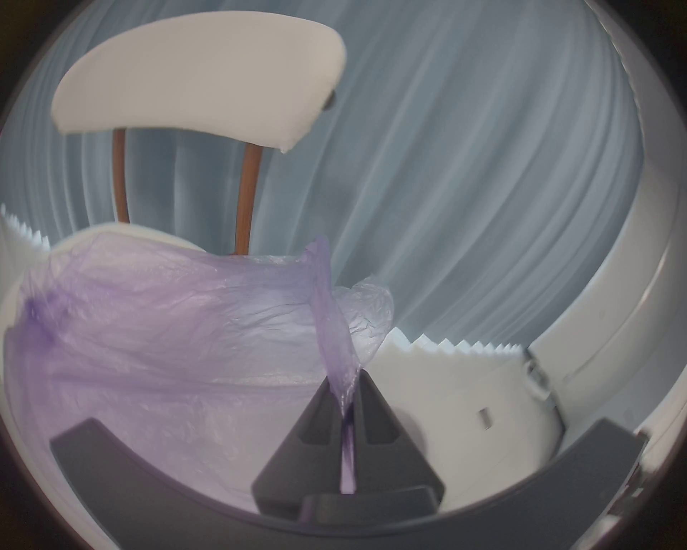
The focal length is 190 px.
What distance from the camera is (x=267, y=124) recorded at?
14.7 centimetres

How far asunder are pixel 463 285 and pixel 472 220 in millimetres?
305

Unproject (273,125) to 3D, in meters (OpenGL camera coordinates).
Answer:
(-0.069, 0.150, -0.147)

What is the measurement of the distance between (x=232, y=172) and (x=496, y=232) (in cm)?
87.7

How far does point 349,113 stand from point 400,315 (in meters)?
0.686

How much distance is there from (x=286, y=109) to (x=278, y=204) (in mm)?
274

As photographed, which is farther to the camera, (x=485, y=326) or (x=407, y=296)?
(x=485, y=326)

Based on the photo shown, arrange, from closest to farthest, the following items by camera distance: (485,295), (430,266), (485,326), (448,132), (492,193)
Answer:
1. (448,132)
2. (492,193)
3. (430,266)
4. (485,295)
5. (485,326)

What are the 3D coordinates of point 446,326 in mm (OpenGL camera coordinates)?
(551, -274, -894)

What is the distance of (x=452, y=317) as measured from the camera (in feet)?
2.808

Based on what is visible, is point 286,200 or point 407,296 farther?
point 407,296

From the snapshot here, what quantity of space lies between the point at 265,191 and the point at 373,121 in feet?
0.863

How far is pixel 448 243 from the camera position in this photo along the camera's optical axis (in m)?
0.546

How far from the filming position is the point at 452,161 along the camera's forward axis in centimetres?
35.4

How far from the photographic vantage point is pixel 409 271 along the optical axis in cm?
65.4

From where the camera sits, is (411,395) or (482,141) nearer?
(482,141)

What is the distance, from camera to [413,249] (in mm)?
625

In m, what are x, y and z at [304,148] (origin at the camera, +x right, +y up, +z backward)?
(-0.082, 0.268, -0.342)

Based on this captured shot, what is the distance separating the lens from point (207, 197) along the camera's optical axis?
1.215 feet

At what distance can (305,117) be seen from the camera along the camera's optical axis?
0.460ft

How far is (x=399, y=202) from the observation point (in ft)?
1.513

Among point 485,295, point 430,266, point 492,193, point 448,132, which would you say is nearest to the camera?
point 448,132

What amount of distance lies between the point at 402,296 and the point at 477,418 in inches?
32.05
